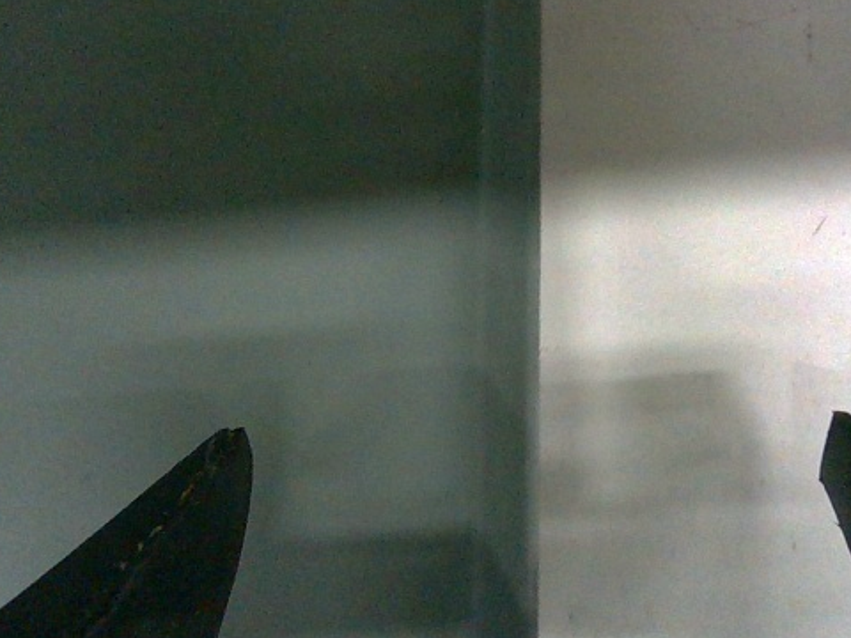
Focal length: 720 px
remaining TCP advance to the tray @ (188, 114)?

5.2 cm

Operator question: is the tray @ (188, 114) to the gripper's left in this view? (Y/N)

Y

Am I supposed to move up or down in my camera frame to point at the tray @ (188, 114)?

up

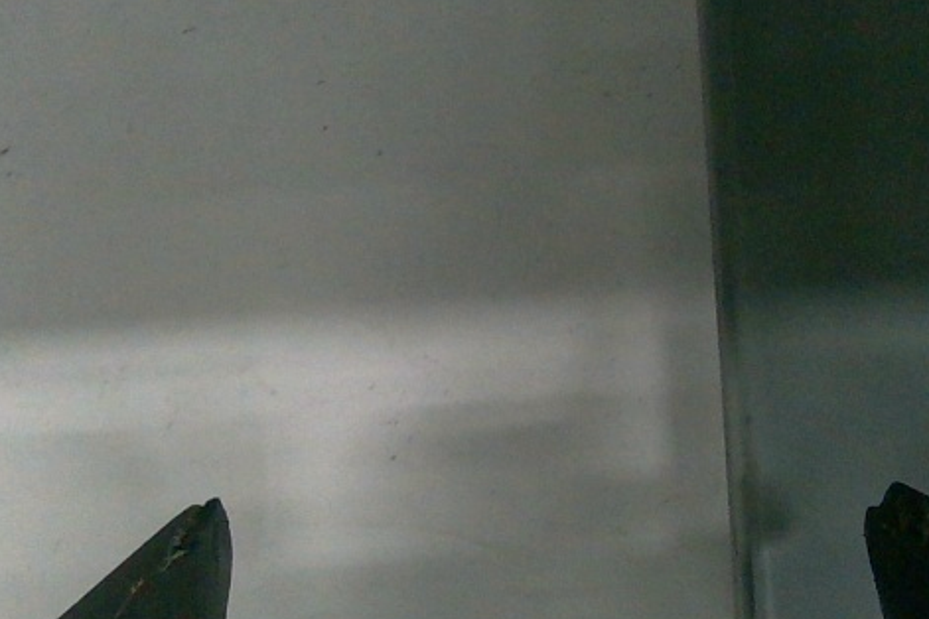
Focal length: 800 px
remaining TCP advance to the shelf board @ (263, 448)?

2.0 cm

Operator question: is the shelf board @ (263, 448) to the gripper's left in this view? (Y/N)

Y

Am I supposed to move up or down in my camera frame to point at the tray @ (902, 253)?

up

